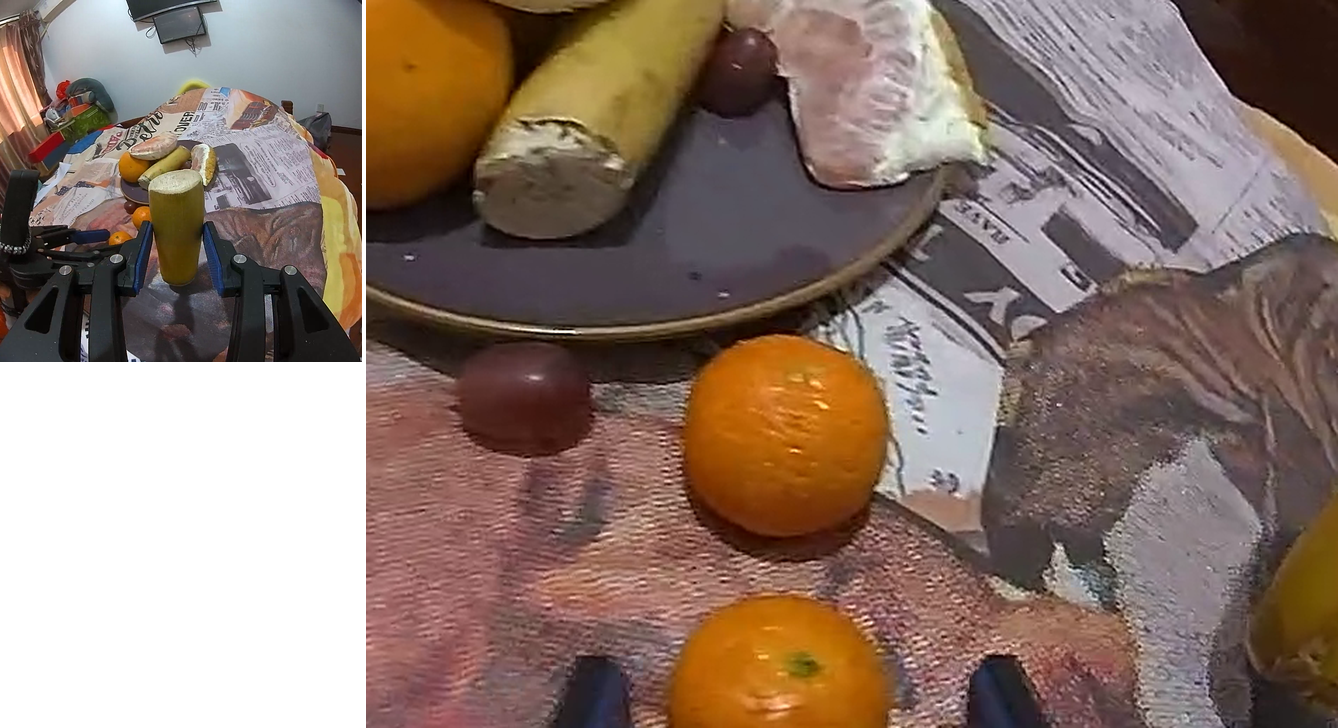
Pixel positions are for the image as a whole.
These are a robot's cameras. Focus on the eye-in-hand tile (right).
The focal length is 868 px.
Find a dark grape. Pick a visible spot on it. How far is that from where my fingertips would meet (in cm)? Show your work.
Where the fingertips would meet: pixel (803, 685), depth ≈ 13.1 cm
Dark grape: pixel (523, 398), depth ≈ 15.4 cm
Ahead = object depth − fingertip depth = 15.4 − 13.1 = 2.3 cm
Right of the fingertips ≈ -5.2 cm
Down from the fingertips ≈ -4.6 cm
Distance = √(ahead² + right² + down²) = √(2.3² + (-5.2)² + (-4.6)²) = 7.3 cm
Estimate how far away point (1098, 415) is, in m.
0.192
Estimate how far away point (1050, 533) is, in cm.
17.1
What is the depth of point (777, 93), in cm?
24.0
